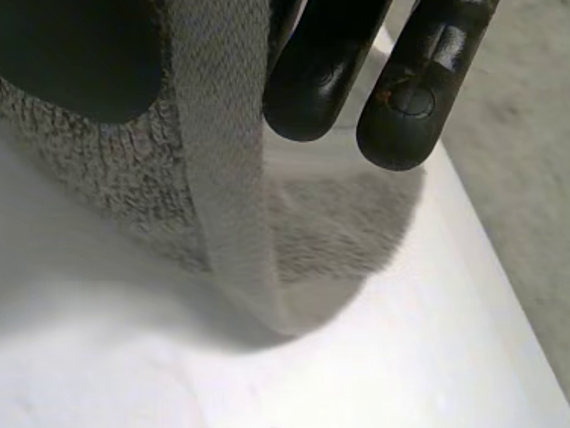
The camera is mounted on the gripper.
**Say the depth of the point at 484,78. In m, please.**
0.653

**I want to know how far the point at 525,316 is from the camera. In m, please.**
0.649

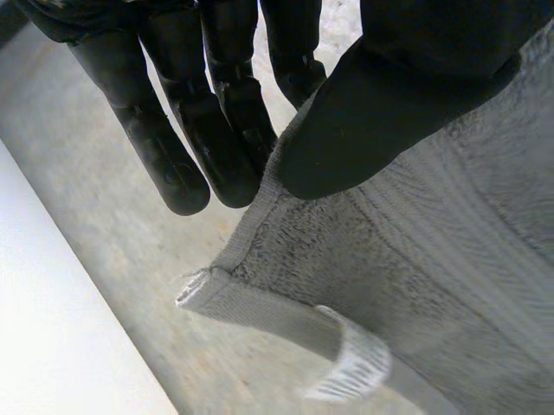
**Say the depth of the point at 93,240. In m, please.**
0.687

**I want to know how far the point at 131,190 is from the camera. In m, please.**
0.668

